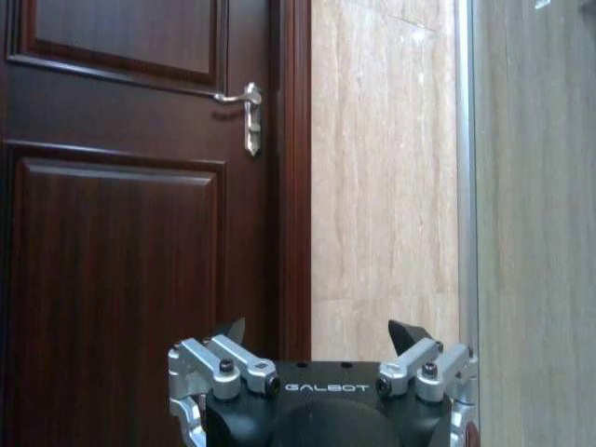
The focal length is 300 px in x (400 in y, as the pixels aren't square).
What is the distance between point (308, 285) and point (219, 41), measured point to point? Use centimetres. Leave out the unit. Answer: 52.2
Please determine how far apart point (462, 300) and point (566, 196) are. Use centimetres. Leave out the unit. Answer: 59.3
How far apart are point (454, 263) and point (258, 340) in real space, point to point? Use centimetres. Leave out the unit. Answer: 59.0
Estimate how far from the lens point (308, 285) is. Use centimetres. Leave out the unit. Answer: 72.4
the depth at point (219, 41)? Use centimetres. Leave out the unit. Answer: 78.7
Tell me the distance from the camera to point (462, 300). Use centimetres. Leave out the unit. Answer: 88.0
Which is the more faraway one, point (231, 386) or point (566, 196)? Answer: point (566, 196)
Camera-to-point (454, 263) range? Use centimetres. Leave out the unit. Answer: 89.2
